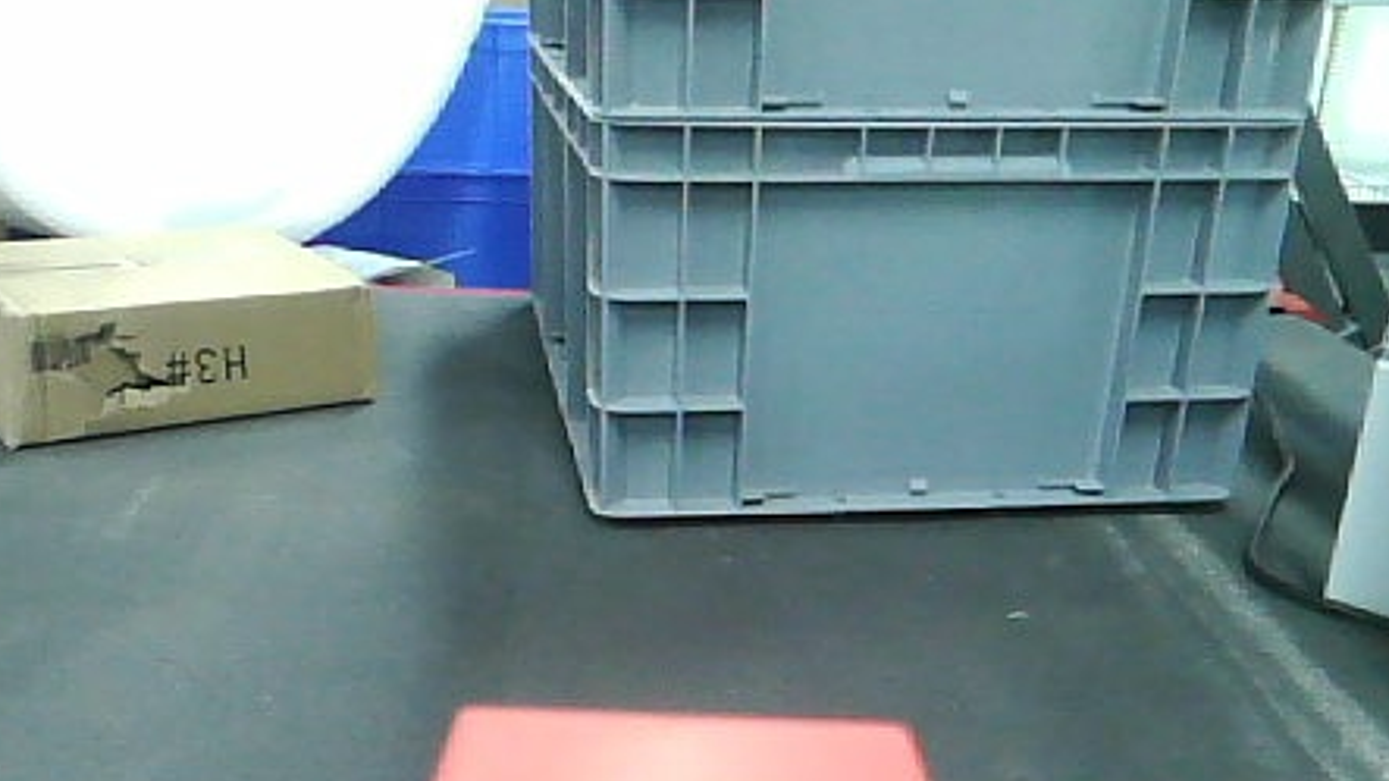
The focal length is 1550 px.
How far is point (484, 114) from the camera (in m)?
1.573
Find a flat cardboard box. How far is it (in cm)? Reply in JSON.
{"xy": [152, 337], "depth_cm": 100.4}
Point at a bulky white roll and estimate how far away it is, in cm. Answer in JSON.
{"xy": [89, 36], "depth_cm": 114.4}
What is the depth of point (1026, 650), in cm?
74.9
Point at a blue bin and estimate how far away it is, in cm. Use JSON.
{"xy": [471, 133], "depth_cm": 157.8}
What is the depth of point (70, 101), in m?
1.148
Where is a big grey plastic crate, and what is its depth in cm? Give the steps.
Location: (901, 230)
Edges: (879, 508), (914, 124)
Apparent size = sqrt((914 - 879)^2 + (508 - 124)^2) = 386 px
Real size: about 21.2 cm
Distance = focal length * real size / apparent size = 1550 * 21.2 / 386 = 85.1 cm
